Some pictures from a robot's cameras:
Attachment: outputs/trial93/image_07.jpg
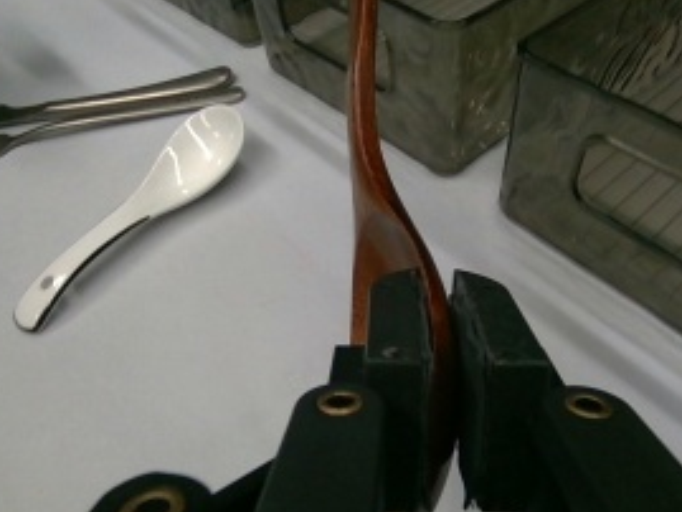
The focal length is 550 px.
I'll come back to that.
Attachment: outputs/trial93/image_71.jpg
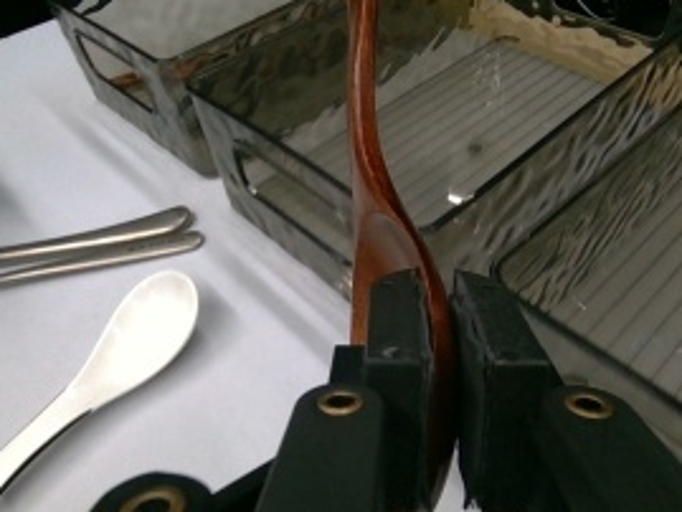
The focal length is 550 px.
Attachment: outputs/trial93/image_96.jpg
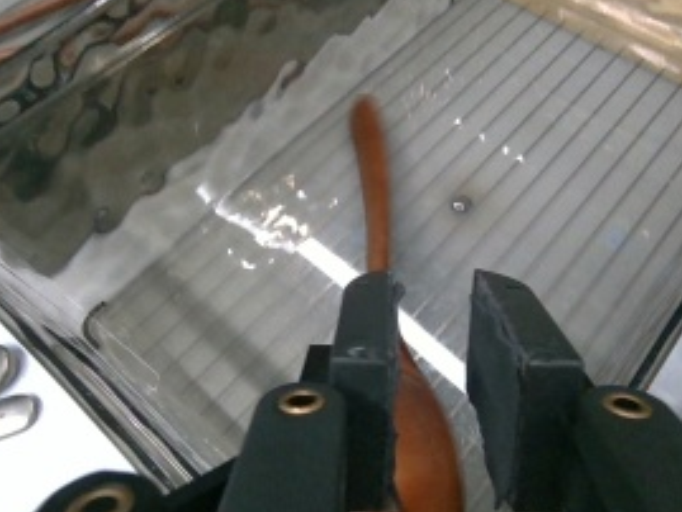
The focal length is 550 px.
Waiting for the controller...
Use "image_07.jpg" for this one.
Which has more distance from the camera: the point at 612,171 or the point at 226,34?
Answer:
The point at 226,34.
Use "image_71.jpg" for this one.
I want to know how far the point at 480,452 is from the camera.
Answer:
Roughly 0.074 metres.
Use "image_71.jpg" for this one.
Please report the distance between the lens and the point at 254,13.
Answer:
Roughly 0.472 metres.
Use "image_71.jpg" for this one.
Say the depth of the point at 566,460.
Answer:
Roughly 0.061 metres.
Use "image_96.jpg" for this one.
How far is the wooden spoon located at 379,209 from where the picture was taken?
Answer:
Roughly 0.210 metres.
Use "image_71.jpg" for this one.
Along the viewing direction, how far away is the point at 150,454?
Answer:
Roughly 0.220 metres.
